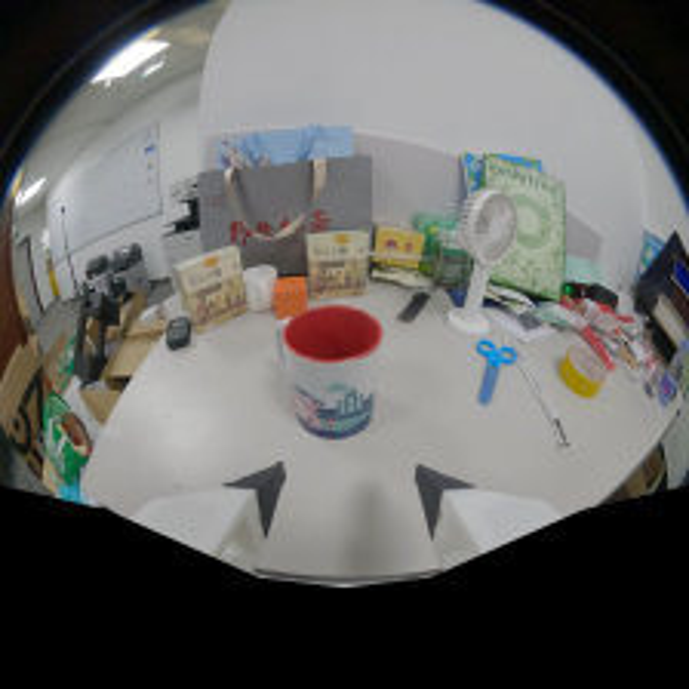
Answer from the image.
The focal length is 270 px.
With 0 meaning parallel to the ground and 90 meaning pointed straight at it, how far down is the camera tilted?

Approx. 37°.

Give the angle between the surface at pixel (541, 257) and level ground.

Approx. 67°.

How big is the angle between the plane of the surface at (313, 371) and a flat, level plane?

Approx. 89°.

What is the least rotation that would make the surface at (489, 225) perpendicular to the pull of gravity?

Approx. 81°.

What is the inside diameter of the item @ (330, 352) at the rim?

Approx. 2.9 inches.

